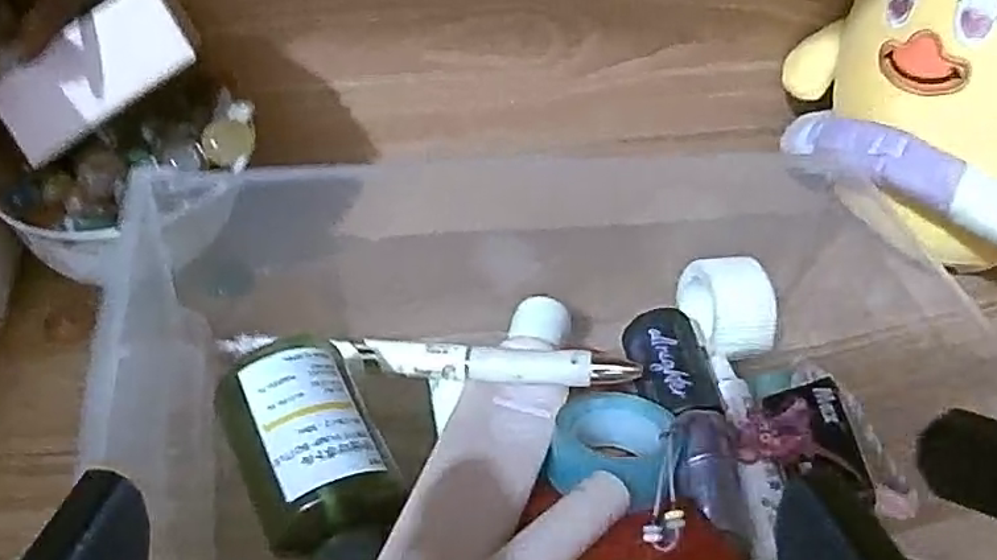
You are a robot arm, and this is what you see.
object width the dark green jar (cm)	3.7
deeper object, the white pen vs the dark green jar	white pen
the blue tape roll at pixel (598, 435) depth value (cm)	23.4
